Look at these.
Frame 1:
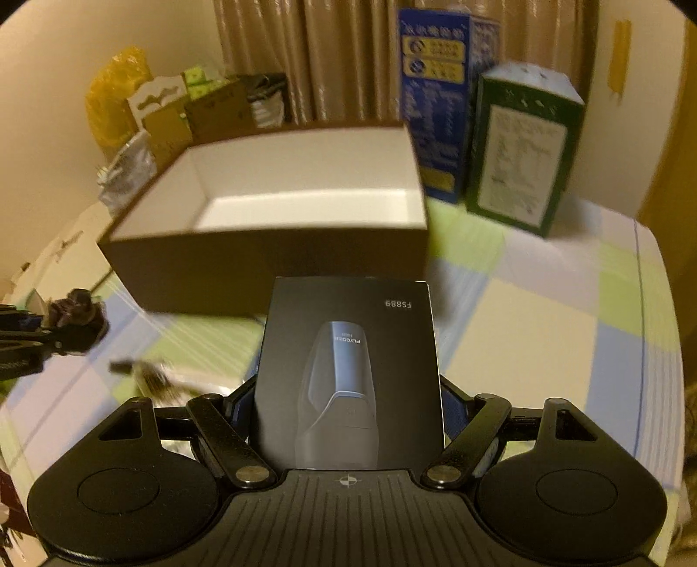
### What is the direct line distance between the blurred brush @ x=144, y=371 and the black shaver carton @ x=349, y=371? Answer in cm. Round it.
About 25 cm apart.

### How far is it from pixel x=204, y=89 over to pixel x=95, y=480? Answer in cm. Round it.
It's about 148 cm.

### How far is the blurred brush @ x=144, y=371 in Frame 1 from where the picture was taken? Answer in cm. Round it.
The camera is 26 cm from the blurred brush @ x=144, y=371 in Frame 1.

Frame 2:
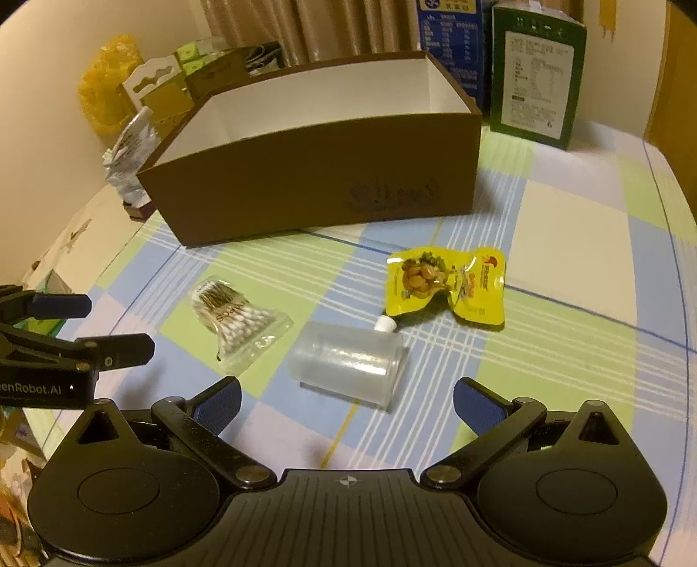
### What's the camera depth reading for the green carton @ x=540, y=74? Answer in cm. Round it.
Estimated at 29 cm.

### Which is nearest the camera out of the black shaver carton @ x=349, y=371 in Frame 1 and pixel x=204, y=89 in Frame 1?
The black shaver carton @ x=349, y=371 in Frame 1 is closest.

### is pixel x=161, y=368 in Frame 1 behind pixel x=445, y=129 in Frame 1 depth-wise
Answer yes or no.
No

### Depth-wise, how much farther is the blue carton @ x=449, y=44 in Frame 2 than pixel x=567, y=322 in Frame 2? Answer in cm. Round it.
9 cm, approximately.

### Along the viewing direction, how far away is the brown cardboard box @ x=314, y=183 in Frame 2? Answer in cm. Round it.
Its depth is about 28 cm.

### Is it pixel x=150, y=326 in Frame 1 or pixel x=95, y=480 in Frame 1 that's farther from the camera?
Pixel x=150, y=326 in Frame 1 is deeper.

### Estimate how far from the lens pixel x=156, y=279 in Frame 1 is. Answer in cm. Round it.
Around 30 cm.

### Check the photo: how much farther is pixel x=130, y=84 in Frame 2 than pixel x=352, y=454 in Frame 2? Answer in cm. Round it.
69 cm farther.

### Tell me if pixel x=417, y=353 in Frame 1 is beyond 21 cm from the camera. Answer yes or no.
No

